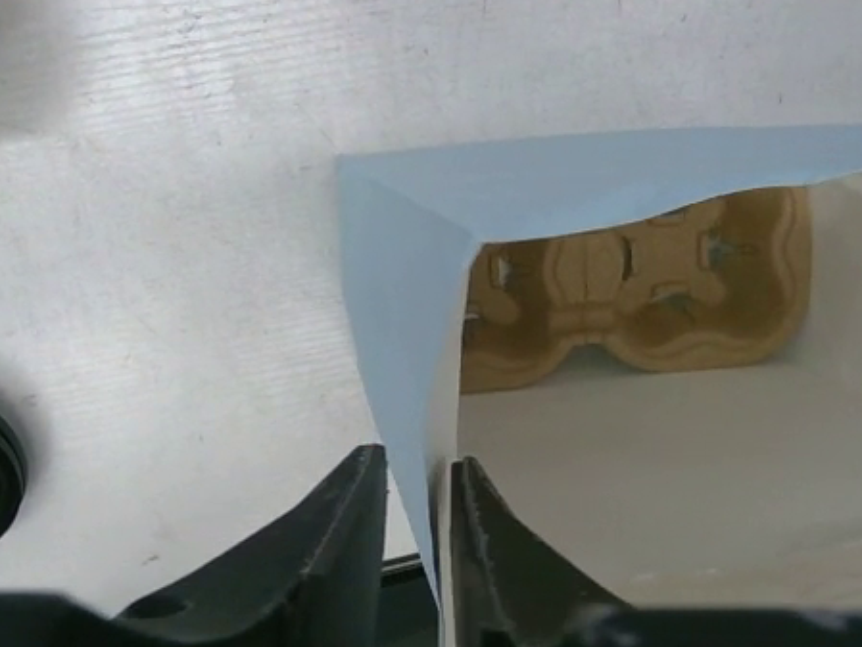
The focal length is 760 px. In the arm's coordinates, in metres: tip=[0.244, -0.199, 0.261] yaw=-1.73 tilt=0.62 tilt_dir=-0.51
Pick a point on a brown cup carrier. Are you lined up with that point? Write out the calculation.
Brown cup carrier: at (695, 287)
Spot straight below the gripper: (321, 269)
Offset right in the picture ≈ 0.168 m
Offset up in the picture ≈ -0.003 m
Picture right, in the arm's axes = (cos(yaw), sin(yaw)) = (cos(-1.73), sin(-1.73)) = (-0.159, -0.987)
Picture up, in the arm's axes = (-sin(yaw), cos(yaw)) = (0.987, -0.159)
Move = offset right × picture right + offset up × picture up = 0.168 × (-0.159, -0.987) + (-0.003) × (0.987, -0.159) = (-0.030, -0.165) m
Goal = tip + move = (0.244, -0.199) + (-0.030, -0.165) = (0.214, -0.364) m
Length of the move = √((-0.030)² + (-0.165)²) = 0.168 m
Lined up (within 0.02 m)? 0.168 ≥ 0.02, so no
